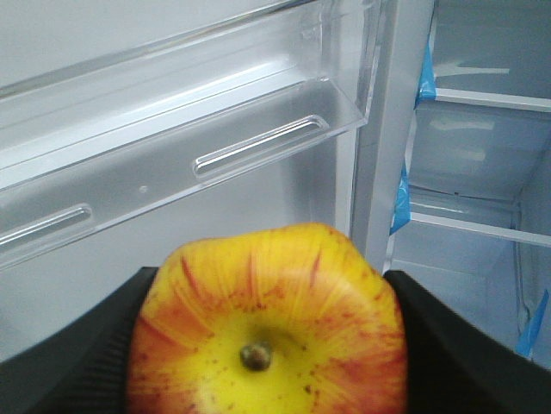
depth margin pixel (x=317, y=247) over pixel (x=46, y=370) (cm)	2
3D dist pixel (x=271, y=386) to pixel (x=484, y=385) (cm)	4
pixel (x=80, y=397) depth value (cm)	7
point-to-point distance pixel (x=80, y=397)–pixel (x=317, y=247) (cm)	5
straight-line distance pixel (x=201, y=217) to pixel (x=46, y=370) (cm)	30
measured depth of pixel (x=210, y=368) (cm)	9
